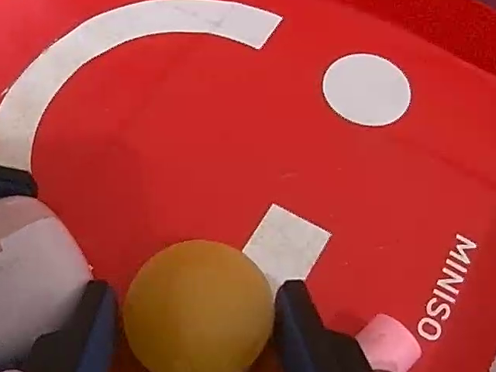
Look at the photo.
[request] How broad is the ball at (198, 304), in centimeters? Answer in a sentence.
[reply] The width of the ball at (198, 304) is 3.8 centimeters.
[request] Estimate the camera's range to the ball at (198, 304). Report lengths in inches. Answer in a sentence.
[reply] Looking through the camera, the ball at (198, 304) is about 4.4 inches away.
